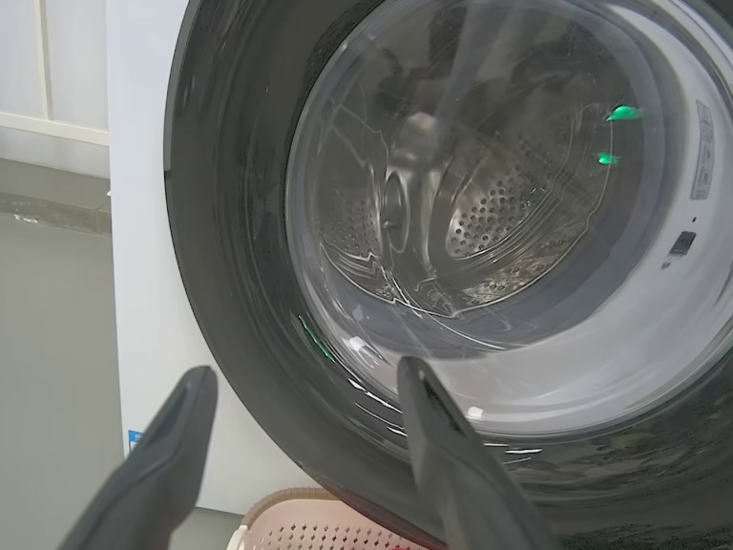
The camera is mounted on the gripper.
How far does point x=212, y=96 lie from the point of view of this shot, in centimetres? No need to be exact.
About 31 cm.
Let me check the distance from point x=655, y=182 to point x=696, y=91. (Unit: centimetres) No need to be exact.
Around 7 cm.
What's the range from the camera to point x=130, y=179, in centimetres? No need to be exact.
I'd say 35 cm.
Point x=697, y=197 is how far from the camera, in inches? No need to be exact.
It's roughly 16 in from the lens.
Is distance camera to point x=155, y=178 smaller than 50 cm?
Yep
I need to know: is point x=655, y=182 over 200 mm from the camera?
Yep
